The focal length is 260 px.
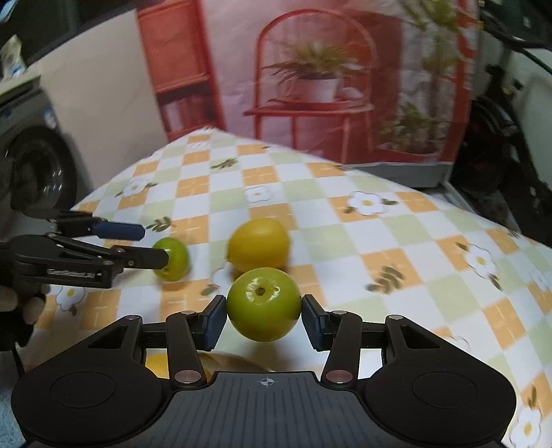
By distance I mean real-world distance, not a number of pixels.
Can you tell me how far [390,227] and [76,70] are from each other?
1.338 m

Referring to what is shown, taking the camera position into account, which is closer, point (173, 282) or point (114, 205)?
point (173, 282)

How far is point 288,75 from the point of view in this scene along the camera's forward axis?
2.252 ft

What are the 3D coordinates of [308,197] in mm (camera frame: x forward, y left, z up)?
(353, -62, 61)

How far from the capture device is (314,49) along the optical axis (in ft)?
2.043

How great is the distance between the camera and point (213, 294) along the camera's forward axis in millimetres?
254

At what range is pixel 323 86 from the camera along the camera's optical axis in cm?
71.8

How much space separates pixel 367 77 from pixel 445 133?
0.454 m

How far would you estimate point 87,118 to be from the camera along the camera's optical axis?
91.3cm

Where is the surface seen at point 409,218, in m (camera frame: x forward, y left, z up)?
(0.306, -0.194, 0.031)

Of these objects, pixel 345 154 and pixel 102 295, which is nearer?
pixel 102 295

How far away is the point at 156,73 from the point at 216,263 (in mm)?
699

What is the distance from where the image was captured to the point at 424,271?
0.798 ft

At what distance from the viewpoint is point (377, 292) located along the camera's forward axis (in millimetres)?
235

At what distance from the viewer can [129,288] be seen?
0.266m

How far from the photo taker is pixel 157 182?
428 millimetres

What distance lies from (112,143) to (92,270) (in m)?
1.195

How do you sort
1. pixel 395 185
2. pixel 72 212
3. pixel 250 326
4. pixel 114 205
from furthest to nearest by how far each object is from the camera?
pixel 114 205 → pixel 395 185 → pixel 72 212 → pixel 250 326

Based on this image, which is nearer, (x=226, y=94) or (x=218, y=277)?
(x=218, y=277)

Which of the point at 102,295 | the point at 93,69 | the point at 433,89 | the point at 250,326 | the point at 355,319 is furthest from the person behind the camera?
the point at 93,69

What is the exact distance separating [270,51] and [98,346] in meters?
0.829

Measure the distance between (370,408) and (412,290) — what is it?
0.226 meters

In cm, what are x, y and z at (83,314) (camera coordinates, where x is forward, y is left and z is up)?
(24.2, 21.5, -8.7)
